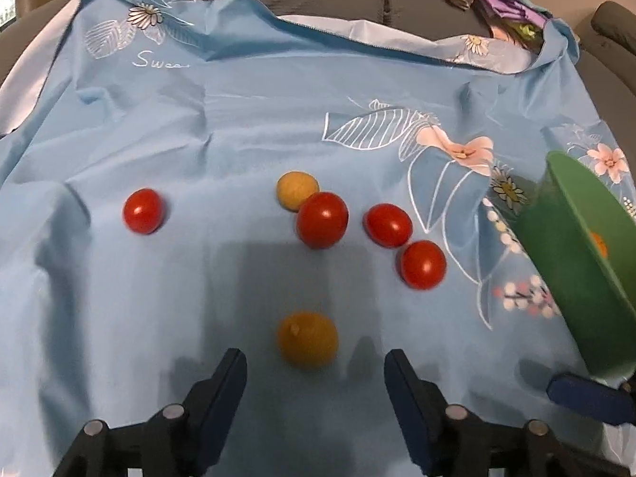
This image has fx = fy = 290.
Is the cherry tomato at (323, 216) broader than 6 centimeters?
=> No.
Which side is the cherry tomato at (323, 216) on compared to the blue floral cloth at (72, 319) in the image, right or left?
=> Right.
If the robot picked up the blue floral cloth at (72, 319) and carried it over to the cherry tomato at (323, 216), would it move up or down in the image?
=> Up.
